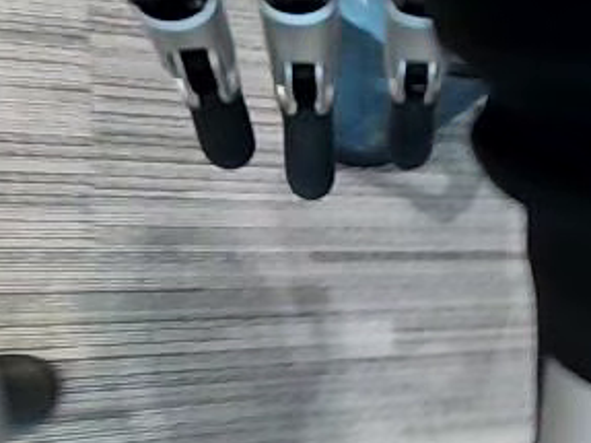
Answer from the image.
The estimated depth of point <178, 322> from the camera is 56cm.
The estimated depth of point <165, 151> from the camera is 59cm.
The estimated depth of point <15, 153> from the camera is 57cm.
